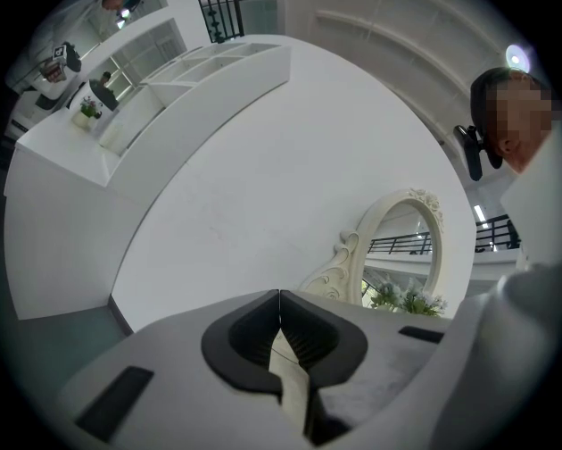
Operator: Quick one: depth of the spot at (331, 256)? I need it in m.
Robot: Roughly 0.454 meters.
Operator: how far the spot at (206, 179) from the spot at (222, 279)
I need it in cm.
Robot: Roughly 40.2 centimeters.
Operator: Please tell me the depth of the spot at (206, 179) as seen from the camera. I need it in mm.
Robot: Roughly 504 millimeters.
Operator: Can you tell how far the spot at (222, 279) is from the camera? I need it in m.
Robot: Roughly 0.437 meters.
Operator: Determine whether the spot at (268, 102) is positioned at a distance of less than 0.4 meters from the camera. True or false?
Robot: False.
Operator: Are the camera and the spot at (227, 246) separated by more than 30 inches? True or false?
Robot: False.
